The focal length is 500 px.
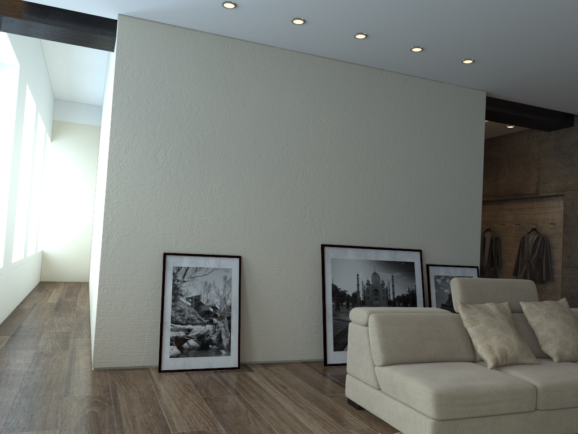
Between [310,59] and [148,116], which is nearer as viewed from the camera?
[148,116]

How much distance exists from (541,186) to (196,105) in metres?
5.15

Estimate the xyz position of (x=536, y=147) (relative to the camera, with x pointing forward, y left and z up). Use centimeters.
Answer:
(723, -357, 101)

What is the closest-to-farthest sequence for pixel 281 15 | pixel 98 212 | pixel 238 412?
pixel 238 412, pixel 281 15, pixel 98 212

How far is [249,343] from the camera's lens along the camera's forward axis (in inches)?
182

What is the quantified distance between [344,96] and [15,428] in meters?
3.91

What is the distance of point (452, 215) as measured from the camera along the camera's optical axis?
18.2 ft

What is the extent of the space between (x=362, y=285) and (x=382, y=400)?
1.90 m

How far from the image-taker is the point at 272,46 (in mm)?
4787

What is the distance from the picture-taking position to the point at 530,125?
678 centimetres

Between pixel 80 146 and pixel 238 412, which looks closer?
pixel 238 412

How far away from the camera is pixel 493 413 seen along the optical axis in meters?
2.86

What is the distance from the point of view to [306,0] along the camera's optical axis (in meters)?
3.85

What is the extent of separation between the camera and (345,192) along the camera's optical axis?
5041 millimetres

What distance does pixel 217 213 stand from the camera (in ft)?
14.9

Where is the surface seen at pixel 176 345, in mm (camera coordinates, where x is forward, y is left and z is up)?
(4233, 952, -1086)

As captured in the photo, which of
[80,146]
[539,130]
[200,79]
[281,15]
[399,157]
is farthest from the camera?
[80,146]

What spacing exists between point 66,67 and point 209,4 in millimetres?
5781

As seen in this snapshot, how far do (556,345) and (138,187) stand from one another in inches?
138

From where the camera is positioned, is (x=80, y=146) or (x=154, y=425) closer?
(x=154, y=425)

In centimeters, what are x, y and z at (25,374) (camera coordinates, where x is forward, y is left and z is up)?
(387, 204, -122)

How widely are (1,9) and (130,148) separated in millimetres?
1567

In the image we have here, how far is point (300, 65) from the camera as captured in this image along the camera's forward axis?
4.89 m
